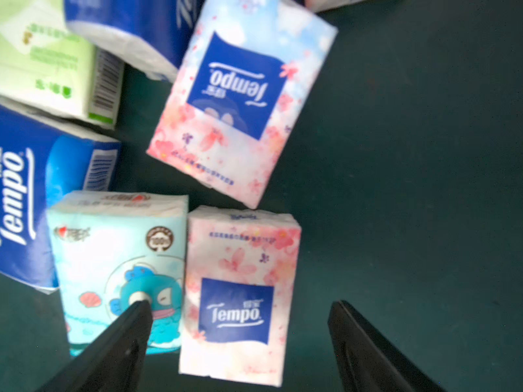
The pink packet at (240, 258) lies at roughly 0.10 m from the camera.
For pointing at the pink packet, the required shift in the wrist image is up.
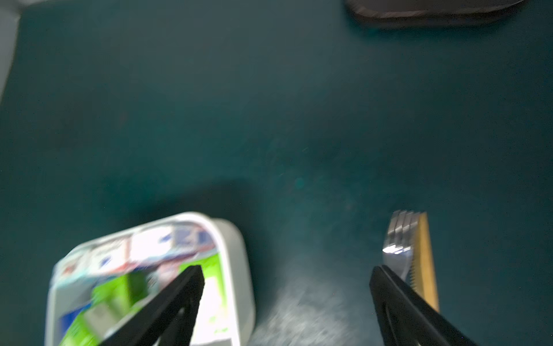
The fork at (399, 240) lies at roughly 0.22 m from the camera.
